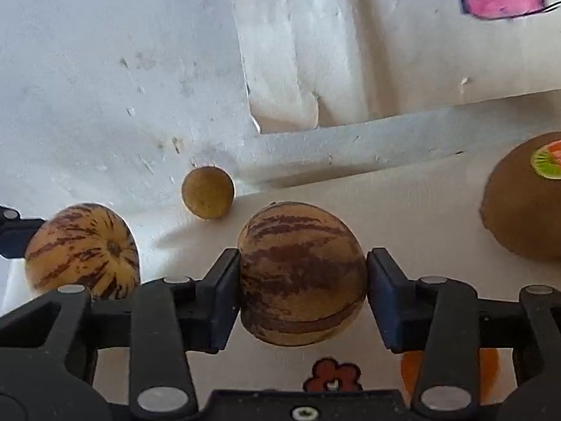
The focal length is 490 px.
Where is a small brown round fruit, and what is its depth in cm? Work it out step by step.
Location: (207, 191)
Edge pixels: (208, 165), (208, 220)
Size in the image = 220 - 165 = 55 px
True size ~ 2.7 cm
Depth = focal length * true size / size in the image = 490 * 2.7 / 55 = 24.1 cm
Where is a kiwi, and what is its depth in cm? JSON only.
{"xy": [551, 193], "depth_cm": 16.2}
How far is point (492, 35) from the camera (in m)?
0.208
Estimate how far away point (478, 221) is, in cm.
21.2
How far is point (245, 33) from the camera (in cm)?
20.8
